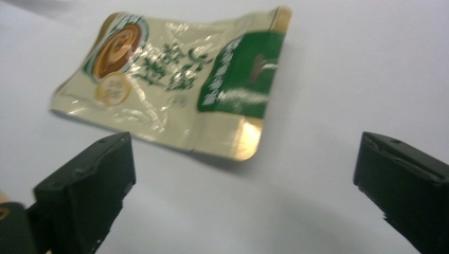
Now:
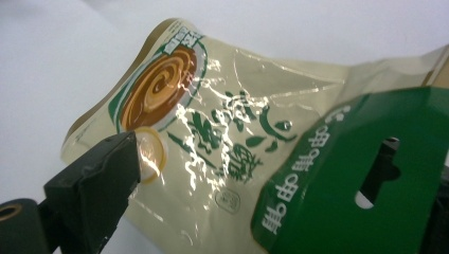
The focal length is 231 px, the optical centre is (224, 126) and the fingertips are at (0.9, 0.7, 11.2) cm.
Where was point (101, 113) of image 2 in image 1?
[78, 75]
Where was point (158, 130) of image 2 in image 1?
[123, 72]
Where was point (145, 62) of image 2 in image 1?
[105, 37]
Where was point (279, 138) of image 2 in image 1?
[202, 62]
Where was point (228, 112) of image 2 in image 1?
[168, 55]
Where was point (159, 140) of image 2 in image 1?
[124, 77]
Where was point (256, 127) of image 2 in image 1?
[187, 60]
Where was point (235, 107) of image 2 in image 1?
[172, 51]
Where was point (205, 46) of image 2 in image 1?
[146, 20]
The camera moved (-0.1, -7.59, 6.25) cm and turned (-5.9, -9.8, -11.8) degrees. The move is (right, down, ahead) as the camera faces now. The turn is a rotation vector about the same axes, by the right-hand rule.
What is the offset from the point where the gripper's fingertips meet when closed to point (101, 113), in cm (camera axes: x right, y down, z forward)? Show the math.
Same point in image 1: (78, 75)
Lens distortion: small
With the camera's turn undone = (78, 75) rotated by (5.9, 9.8, 11.8) degrees = (139, 31)
Parallax in y = 31 - 113 = -82 px
Pixels from centre = 31 - 126 = -95 px
Depth = (focal length * move down - pixels from centre * move ahead) / parallax = (231 * (-7.59) - (-95) * 6.25) / (-82) = (-1753.29 - (-593.75)) / (-82) = -1159.54 / (-82) = 14.1 cm
Right of the camera = (x - centre x) * depth / focal length = (101 - 224) * 14.1 / 231 = -7.5 cm
Down from the camera = (y - centre y) * depth / focal length = (113 - 126) * 14.1 / 231 = -0.8 cm
Offset = (right, down, depth) - fingertips = (-7.5, -0.8, 14.1) - (0.9, 0.7, 11.2) = (-8.4, -1.5, 2.9) cm
Between the fingers? no
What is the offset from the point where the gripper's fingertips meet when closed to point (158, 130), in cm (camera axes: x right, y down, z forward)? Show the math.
Same point in image 1: (123, 72)
Lens distortion: small
With the camera's turn undone = (123, 72) rotated by (5.9, 9.8, 11.8) degrees = (179, 35)
Parallax in y = 35 - 130 = -95 px
Pixels from centre = 35 - 126 = -91 px
Depth = (focal length * move down - pixels from centre * move ahead) / parallax = (231 * (-7.59) - (-91) * 6.25) / (-95) = (-1753.29 - (-568.75)) / (-95) = -1184.54 / (-95) = 12.5 cm
Right of the camera = (x - centre x) * depth / focal length = (158 - 224) * 12.5 / 231 = -3.6 cm
Down from the camera = (y - centre y) * depth / focal length = (130 - 126) * 12.5 / 231 = 0.2 cm
Offset = (right, down, depth) - fingertips = (-3.6, 0.2, 12.5) - (0.9, 0.7, 11.2) = (-4.5, -0.5, 1.3) cm
Between the fingers? maybe
